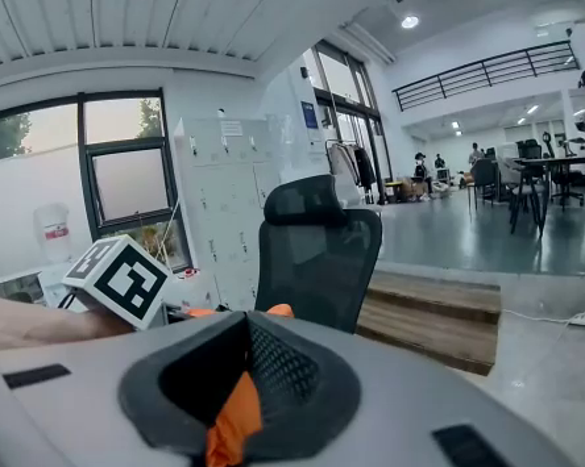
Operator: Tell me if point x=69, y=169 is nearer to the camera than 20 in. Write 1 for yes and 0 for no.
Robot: 0
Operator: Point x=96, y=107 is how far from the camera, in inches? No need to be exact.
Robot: about 48 in
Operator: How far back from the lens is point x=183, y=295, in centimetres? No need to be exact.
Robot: about 157 cm
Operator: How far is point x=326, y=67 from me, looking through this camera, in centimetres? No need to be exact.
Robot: about 365 cm
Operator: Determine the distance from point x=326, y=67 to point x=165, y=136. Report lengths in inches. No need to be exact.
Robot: about 155 in
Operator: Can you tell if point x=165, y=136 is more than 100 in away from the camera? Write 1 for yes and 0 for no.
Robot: 0
